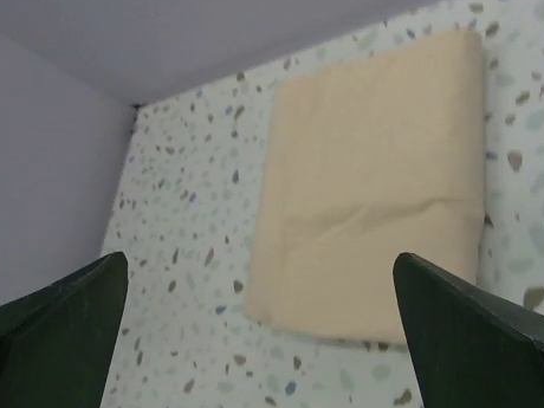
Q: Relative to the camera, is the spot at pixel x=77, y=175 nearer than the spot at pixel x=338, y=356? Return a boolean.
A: False
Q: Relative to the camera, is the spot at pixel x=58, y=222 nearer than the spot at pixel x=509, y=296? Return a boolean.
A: False
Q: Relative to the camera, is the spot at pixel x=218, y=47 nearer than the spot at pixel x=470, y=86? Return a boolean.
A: False
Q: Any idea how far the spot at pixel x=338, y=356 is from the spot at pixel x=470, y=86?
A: Straight-line distance, the spot at pixel x=338, y=356 to the spot at pixel x=470, y=86: 28.6 cm.
